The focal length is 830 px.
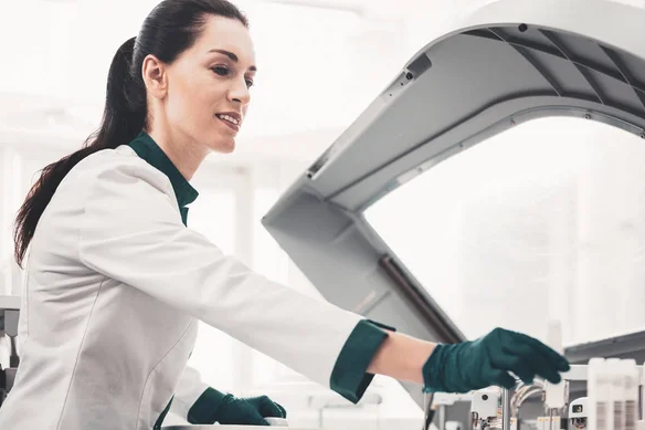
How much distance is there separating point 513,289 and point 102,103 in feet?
10.9

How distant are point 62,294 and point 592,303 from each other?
7.41 feet

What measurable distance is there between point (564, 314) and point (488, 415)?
1.53 meters

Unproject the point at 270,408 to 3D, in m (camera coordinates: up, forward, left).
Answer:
(-0.42, 1.82, 0.12)

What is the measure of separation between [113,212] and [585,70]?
787 millimetres

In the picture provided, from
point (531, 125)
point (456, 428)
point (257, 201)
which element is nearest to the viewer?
point (531, 125)

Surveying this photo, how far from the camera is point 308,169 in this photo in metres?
2.00

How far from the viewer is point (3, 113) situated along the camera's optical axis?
5.77 meters

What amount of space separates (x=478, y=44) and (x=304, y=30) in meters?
4.08

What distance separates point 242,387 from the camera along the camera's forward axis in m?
6.13

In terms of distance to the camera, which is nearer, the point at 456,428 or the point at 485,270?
the point at 456,428

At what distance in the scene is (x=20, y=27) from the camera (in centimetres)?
517

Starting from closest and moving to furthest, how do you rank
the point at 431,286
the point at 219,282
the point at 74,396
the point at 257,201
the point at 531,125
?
the point at 219,282
the point at 74,396
the point at 531,125
the point at 431,286
the point at 257,201

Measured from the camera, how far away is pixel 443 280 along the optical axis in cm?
254

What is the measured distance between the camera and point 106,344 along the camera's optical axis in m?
1.25

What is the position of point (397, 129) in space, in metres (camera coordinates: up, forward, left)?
(0.18, 1.73, -0.16)

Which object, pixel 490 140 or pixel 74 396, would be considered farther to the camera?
pixel 490 140

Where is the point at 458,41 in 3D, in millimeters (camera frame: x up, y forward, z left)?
(291, 1390, -229)

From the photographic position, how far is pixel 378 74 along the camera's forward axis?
5.55 m

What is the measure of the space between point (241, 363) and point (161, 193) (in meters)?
5.13

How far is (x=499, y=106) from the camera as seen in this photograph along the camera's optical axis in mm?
1647

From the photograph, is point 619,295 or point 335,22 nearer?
point 619,295

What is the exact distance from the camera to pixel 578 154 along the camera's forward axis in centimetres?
215
